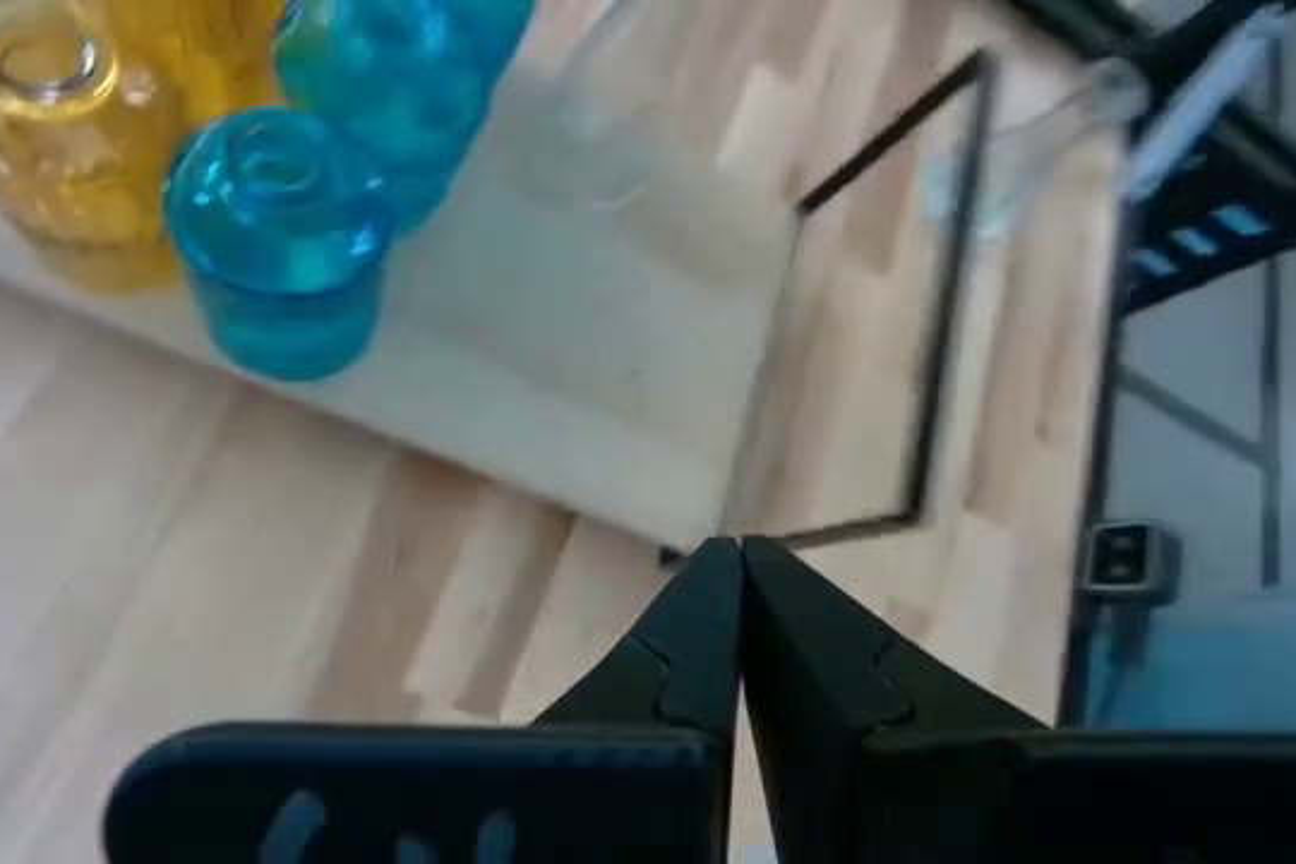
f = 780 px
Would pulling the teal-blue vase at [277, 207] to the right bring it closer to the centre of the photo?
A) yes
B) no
A
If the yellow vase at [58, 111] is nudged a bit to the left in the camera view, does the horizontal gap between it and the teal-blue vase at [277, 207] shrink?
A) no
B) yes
A
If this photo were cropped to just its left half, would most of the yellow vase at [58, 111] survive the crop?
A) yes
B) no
A
